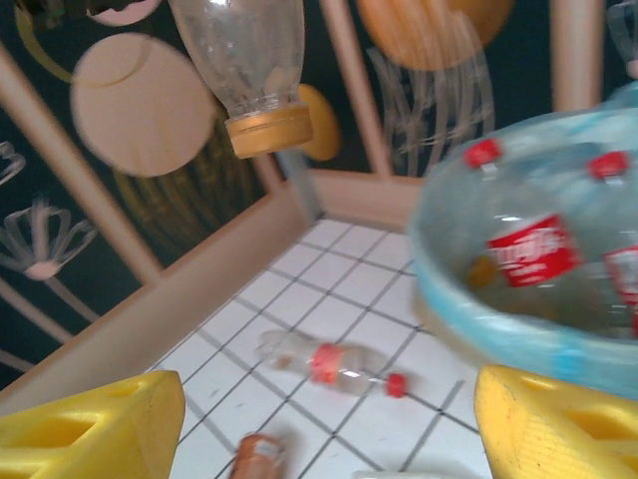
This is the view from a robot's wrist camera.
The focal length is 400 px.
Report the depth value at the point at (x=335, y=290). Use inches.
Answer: 29.5
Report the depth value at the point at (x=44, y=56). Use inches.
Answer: 24.5
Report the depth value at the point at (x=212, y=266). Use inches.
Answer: 35.0
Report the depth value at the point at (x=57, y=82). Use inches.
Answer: 25.2
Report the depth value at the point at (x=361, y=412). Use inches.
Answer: 20.7
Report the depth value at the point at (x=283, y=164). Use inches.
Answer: 37.9
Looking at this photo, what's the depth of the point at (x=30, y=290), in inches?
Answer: 26.2
